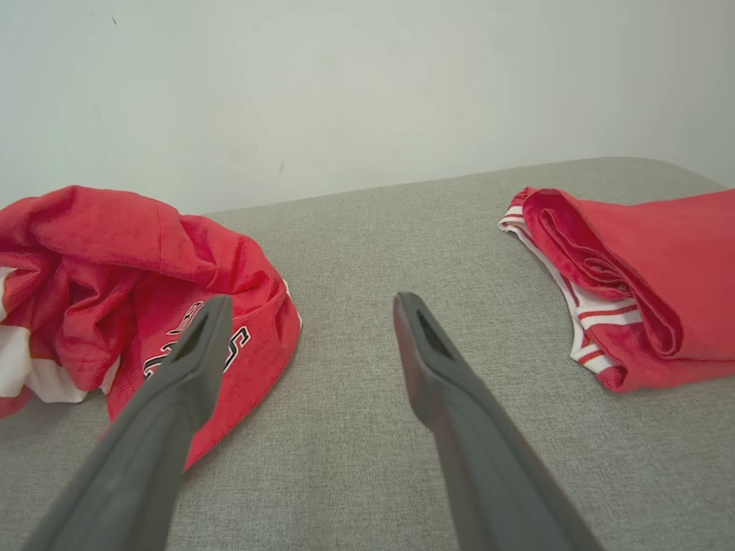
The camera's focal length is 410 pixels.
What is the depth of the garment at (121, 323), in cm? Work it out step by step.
Actual size ≈ 13.0 cm
Endpoints: (107, 407), (143, 197)
Apparent size = √((143 - 107)² + (407 - 197)²) = 213 px
Distance from the camera = focal length × actual size / apparent size = 410 × 13.0 / 213 = 25.0 cm
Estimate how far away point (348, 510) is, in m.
0.178
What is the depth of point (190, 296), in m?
0.252
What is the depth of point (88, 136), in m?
0.634
